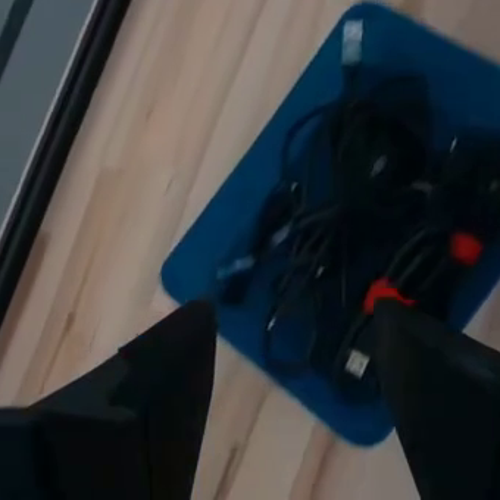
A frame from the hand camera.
Q1. Please say if the blue bin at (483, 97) is on the left or right of the tool.
[A] right
[B] left
A1. A

Q2. Report the distance the blue bin lies ahead of the fingertips along the gripper's heading.
[A] 7.1 in
[B] 14.3 in
[C] 5.0 in
[D] 10.1 in
A2. D

